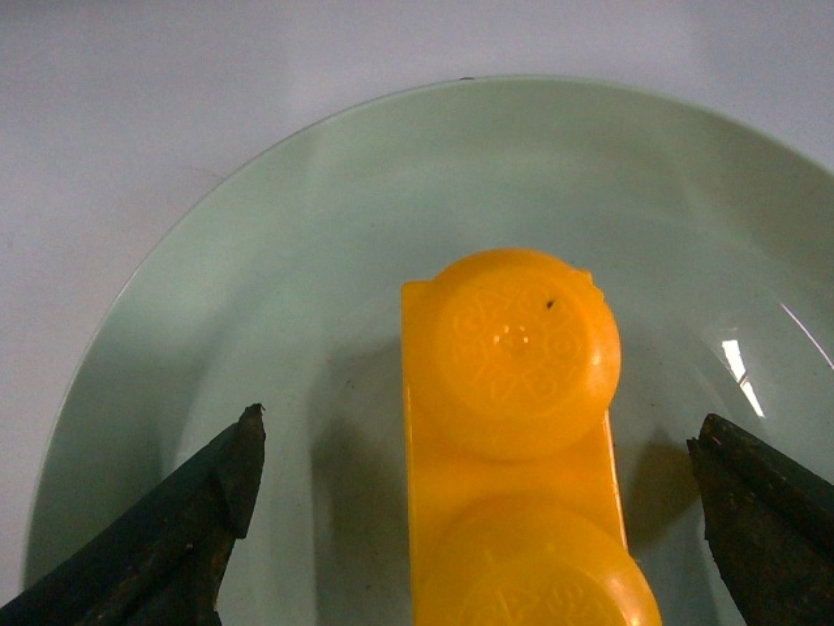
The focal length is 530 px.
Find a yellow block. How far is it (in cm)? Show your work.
Pixel: (511, 339)
Endpoints: (407, 444), (610, 436)
Apparent span = √((610 - 407)² + (444 - 436)²) = 203 px
Physical span ≈ 2.9 cm
Distance from the camera = focal length · physical span / apparent span = 530 · 2.9 / 203 = 7.6 cm
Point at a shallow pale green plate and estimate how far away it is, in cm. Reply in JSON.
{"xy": [699, 222], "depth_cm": 11.8}
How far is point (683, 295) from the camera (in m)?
0.115
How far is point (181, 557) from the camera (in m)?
0.074
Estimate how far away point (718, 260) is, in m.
0.117
